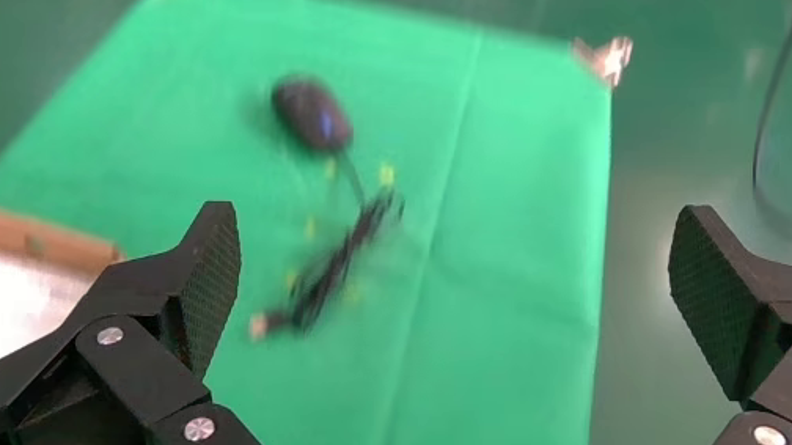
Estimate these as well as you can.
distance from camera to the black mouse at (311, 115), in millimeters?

about 624 millimeters

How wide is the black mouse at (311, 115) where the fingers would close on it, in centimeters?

about 5.0 centimeters

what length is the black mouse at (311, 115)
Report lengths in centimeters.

about 8.9 centimeters

